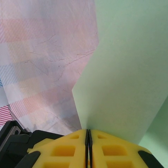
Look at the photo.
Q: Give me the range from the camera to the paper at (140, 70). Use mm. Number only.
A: 74
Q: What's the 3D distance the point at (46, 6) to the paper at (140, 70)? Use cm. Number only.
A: 11.7
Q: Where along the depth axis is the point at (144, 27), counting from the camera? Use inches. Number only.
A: 2.7
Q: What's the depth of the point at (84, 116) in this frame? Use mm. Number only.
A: 105
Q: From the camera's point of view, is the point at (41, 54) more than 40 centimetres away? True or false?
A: false
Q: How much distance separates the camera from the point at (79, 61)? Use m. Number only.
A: 0.126
